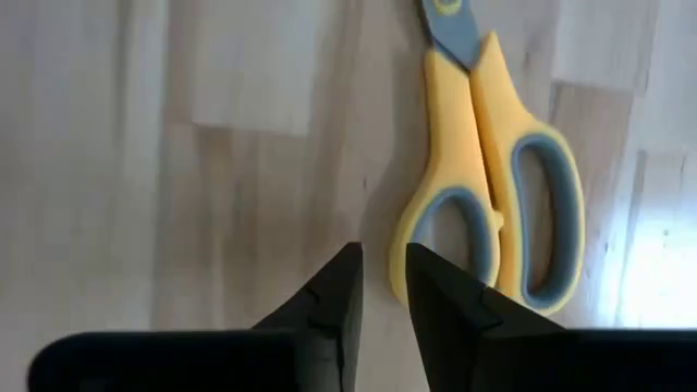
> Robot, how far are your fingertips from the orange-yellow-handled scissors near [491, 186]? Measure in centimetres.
4.5 cm
